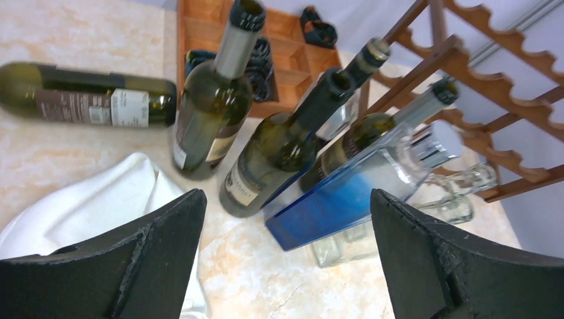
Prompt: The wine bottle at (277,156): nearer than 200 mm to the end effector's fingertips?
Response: Yes

